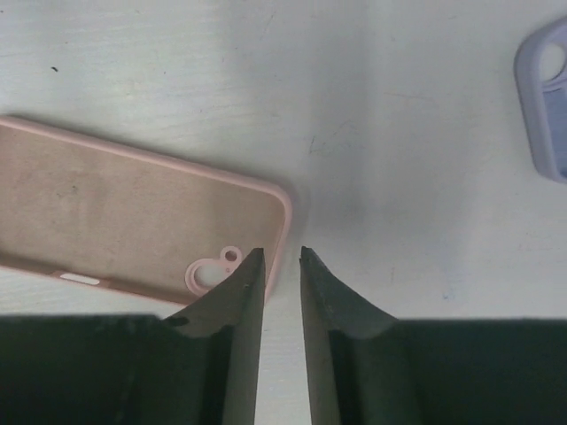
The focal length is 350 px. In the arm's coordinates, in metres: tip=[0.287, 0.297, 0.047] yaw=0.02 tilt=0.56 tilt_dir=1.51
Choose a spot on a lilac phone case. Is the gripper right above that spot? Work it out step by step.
Lilac phone case: pixel (542, 97)
Going straight down, the gripper lands at: (278, 228)
Error right in the image ≈ 0.127 m
Error up in the image ≈ 0.065 m
Image right, in the arm's axes = (cos(yaw), sin(yaw)) = (cos(0.02), sin(0.02)) = (1.000, 0.020)
Image up, in the arm's axes = (-sin(yaw), cos(yaw)) = (-0.020, 1.000)
Move = error right · image right + error up · image up = 0.127 · (1.000, 0.020) + 0.065 · (-0.020, 1.000) = (0.126, 0.068) m
New position = tip + move = (0.287, 0.297) + (0.126, 0.068) = (0.413, 0.365) m
Distance to move = √(0.126² + 0.068²) = 0.143 m
Lined up (within 0.02 m)? 0.143 ≥ 0.02, so no
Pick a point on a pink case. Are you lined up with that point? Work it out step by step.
Pink case: pixel (111, 216)
Going straight down, the gripper lands at: (278, 228)
Error right in the image ≈ -0.086 m
Error up in the image ≈ 0.008 m
Image right, in the arm's axes = (cos(yaw), sin(yaw)) = (cos(0.02), sin(0.02)) = (1.000, 0.020)
Image up, in the arm's axes = (-sin(yaw), cos(yaw)) = (-0.020, 1.000)
Move = error right · image right + error up · image up = -0.086 · (1.000, 0.020) + 0.008 · (-0.020, 1.000) = (-0.086, 0.006) m
New position = tip + move = (0.287, 0.297) + (-0.086, 0.006) = (0.201, 0.303) m
Distance to move = √((-0.086)² + 0.006²) = 0.086 m
Lined up (within 0.02 m)? 0.086 ≥ 0.02, so no
